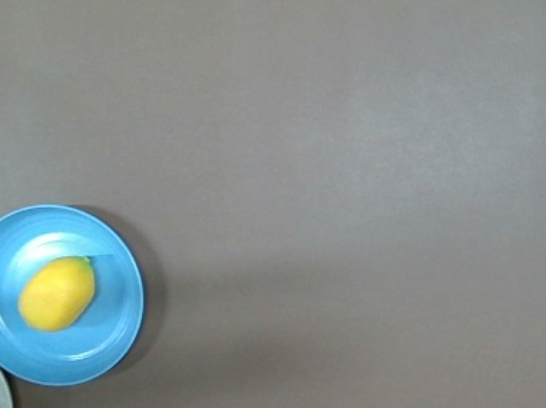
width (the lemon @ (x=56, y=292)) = 6 cm.
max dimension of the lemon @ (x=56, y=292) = 8 cm.
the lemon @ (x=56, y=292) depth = 54 cm.
